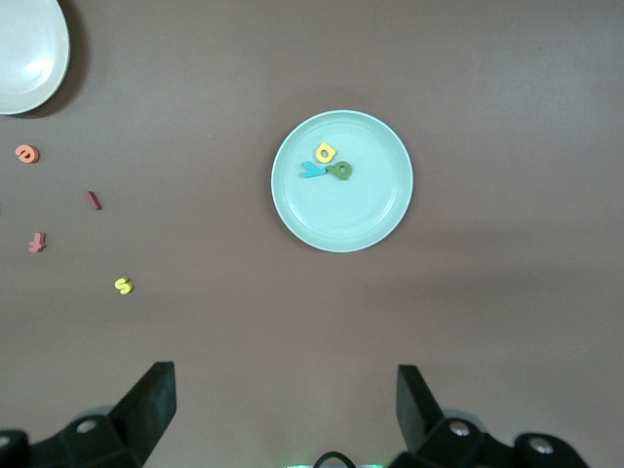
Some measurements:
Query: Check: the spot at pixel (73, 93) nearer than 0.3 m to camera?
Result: No.
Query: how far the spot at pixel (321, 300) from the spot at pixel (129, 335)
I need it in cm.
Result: 32.0
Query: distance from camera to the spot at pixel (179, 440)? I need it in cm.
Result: 65.8
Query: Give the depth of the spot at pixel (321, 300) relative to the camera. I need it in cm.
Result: 59.7
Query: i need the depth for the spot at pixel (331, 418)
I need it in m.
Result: 0.647
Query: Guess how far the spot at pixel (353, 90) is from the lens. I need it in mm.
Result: 527
